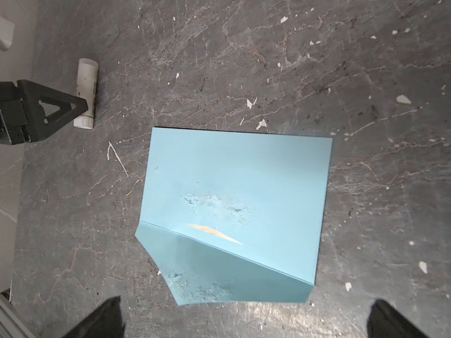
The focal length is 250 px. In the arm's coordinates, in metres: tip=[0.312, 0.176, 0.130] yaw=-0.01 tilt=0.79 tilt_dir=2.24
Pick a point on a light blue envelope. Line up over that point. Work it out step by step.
Light blue envelope: pixel (228, 233)
Going straight down, the gripper lands at: (325, 252)
Error right in the image ~ -0.091 m
Error up in the image ~ 0.009 m
Image right, in the arm's axes = (cos(yaw), sin(yaw)) = (cos(-0.01), sin(-0.01)) = (1.000, -0.010)
Image up, in the arm's axes = (-sin(yaw), cos(yaw)) = (0.010, 1.000)
Move = error right * image right + error up * image up = -0.091 * (1.000, -0.010) + 0.009 * (0.010, 1.000) = (-0.091, 0.010) m
Target = tip + move = (0.312, 0.176) + (-0.091, 0.010) = (0.221, 0.186) m
Length of the move = sqrt((-0.091)**2 + 0.010**2) = 0.092 m
Lined up to begin with (within 0.02 m)? 0.092 >= 0.02, so no
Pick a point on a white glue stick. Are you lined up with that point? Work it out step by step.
White glue stick: pixel (87, 76)
Going straight down, the gripper lands at: (325, 252)
Error right in the image ~ -0.340 m
Error up in the image ~ 0.215 m
Image right, in the arm's axes = (cos(yaw), sin(yaw)) = (cos(-0.01), sin(-0.01)) = (1.000, -0.010)
Image up, in the arm's axes = (-sin(yaw), cos(yaw)) = (0.010, 1.000)
Move = error right * image right + error up * image up = -0.340 * (1.000, -0.010) + 0.215 * (0.010, 1.000) = (-0.338, 0.218) m
Target = tip + move = (0.312, 0.176) + (-0.338, 0.218) = (-0.026, 0.394) m
Length of the move = sqrt((-0.338)**2 + 0.218**2) = 0.402 m
Lined up (within 0.02 m)? 0.402 >= 0.02, so no
